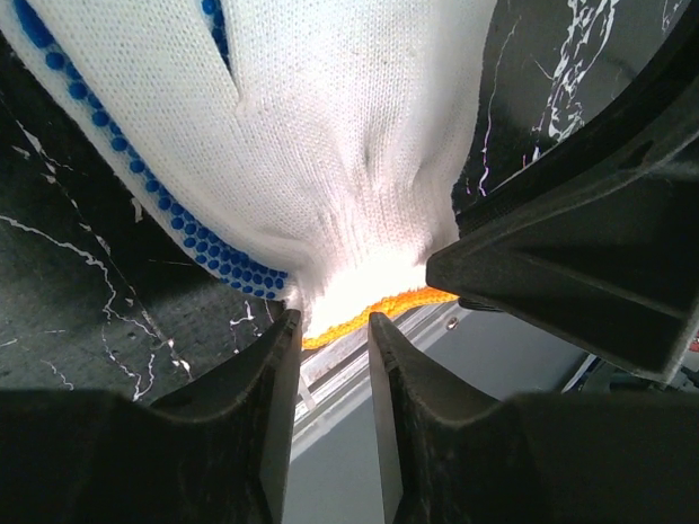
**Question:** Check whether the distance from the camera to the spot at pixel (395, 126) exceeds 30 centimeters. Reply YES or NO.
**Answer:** NO.

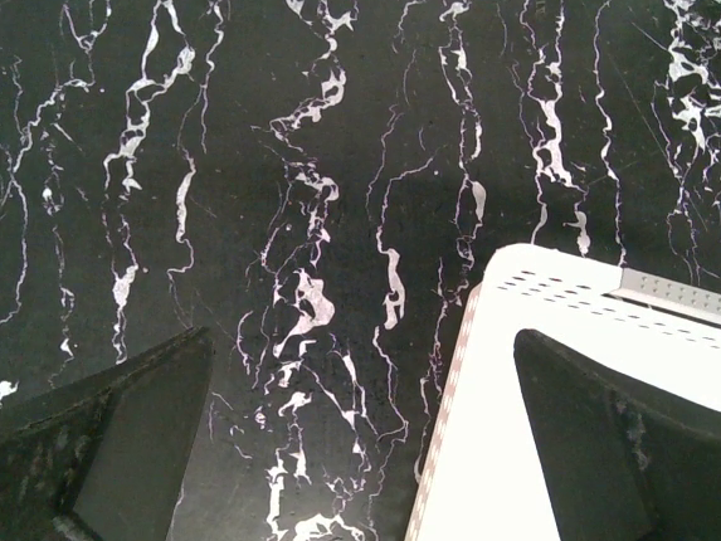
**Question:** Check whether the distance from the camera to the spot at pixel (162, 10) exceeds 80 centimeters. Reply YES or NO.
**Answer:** NO.

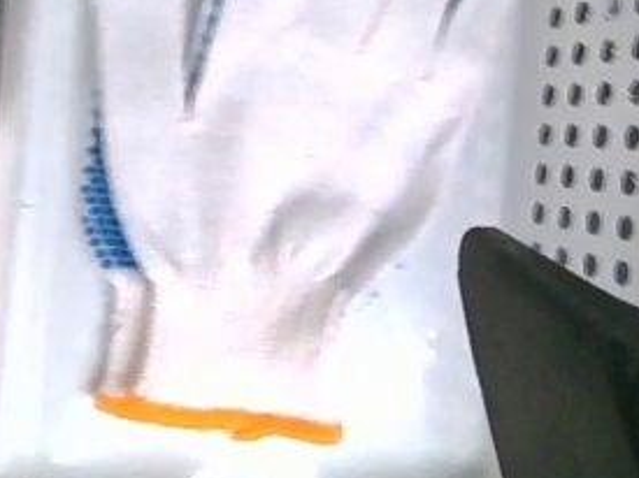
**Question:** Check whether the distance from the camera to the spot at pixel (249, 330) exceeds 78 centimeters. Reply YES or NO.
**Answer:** NO.

